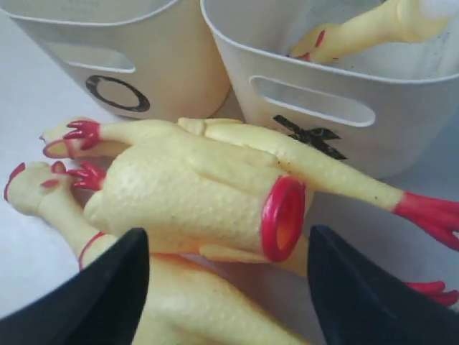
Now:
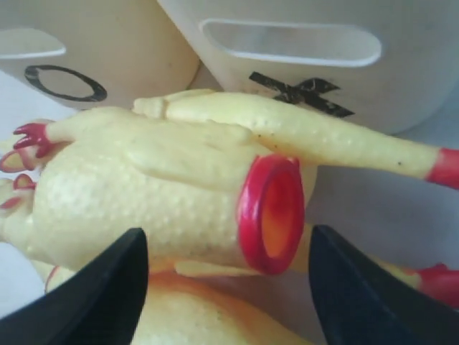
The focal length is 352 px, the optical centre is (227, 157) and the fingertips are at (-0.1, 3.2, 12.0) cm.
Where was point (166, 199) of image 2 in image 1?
[212, 195]
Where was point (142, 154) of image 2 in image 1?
[200, 161]
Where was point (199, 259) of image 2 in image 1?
[225, 242]
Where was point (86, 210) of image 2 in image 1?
[152, 193]
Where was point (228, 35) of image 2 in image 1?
[268, 88]
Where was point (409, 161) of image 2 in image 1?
[383, 197]
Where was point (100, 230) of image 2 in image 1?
[160, 210]
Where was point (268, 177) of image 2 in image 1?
[287, 191]
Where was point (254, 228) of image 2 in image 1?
[273, 225]
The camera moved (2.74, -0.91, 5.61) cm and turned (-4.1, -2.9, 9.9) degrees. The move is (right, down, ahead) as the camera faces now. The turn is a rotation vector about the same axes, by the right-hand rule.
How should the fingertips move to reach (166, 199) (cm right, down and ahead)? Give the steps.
Match in image 1: (212, 195)
Lens distortion: small
Without the rotation = (212, 195) rotated by (4.1, 2.9, -9.9) degrees = (234, 170)
Parallax in x = 234 - 166 = 68 px
Pixels from centre = 234 - 227 = 7 px
Depth = (focal length × move right - pixels from centre × move ahead) / parallax = (352 × 2.74 - 7 × 5.61) / 68 = (964.48 - 39.27) / 68 = 925.21 / 68 = 13.6 cm
Right of the camera = (x - centre x) × depth / focal length = (166 - 227) × 13.6 / 352 = -2.4 cm
Down from the camera = (y - centre y) × depth / focal length = (199 - 157) × 13.6 / 352 = 1.6 cm
Offset = (right, down, depth) - fingertips = (-2.4, 1.6, 13.6) - (-0.1, 3.2, 12.0) = (-2.3, -1.6, 1.6) cm
Is that point where the fingertips would close? no
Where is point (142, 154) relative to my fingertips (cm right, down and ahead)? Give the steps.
Match in image 1: (200, 161)
Lens distortion: small
Without the rotation = (200, 161) rotated by (4.1, 2.9, -9.9) degrees = (217, 139)
Parallax in x = 217 - 142 = 75 px
Pixels from centre = 217 - 227 = -10 px
Depth = (focal length × move right - pixels from centre × move ahead) / parallax = (352 × 2.74 - (-10) × 5.61) / 75 = (964.48 - (-56.1)) / 75 = 1020.58 / 75 = 13.6 cm
Right of the camera = (x - centre x) × depth / focal length = (142 - 227) × 13.6 / 352 = -3.3 cm
Down from the camera = (y - centre y) × depth / focal length = (154 - 157) × 13.6 / 352 = -0.1 cm
Offset = (right, down, depth) - fingertips = (-3.3, -0.1, 13.6) - (-0.1, 3.2, 12.0) = (-3.2, -3.3, 1.6) cm
Is that point where the fingertips would close? no
